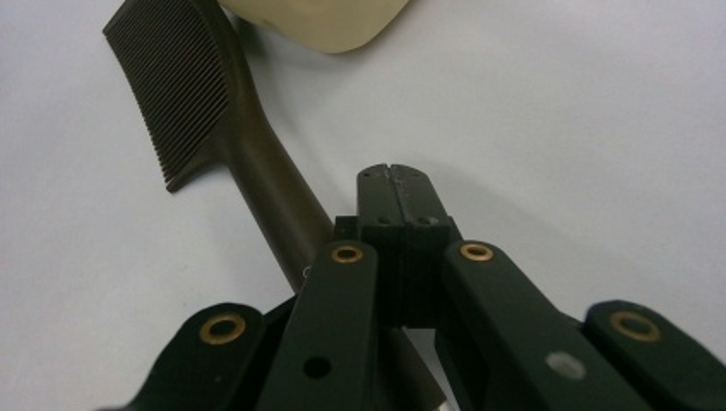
Question: Give me the direct distance from pixel (x=677, y=153) to the black plastic comb at (x=184, y=95).
Answer: 162 millimeters

Question: Checking: how far is pixel (x=149, y=172) from pixel (x=713, y=120)?
Answer: 180 millimeters

Question: Give an estimate of the distance between pixel (x=17, y=381) and pixel (x=35, y=297).
Answer: 27 millimeters

